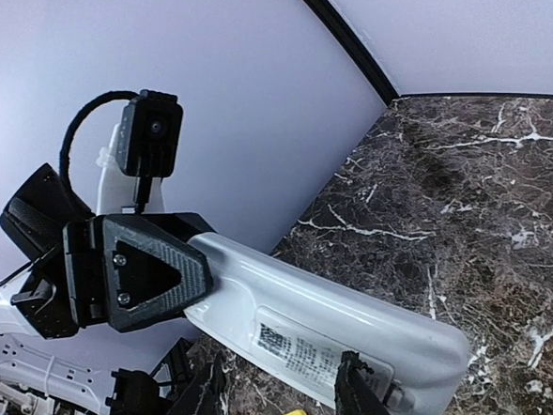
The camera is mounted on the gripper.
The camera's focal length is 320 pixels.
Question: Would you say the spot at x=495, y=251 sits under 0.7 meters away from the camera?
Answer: yep

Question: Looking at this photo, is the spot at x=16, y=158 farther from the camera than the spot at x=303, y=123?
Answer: nope

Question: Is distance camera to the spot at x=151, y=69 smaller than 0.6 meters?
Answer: yep

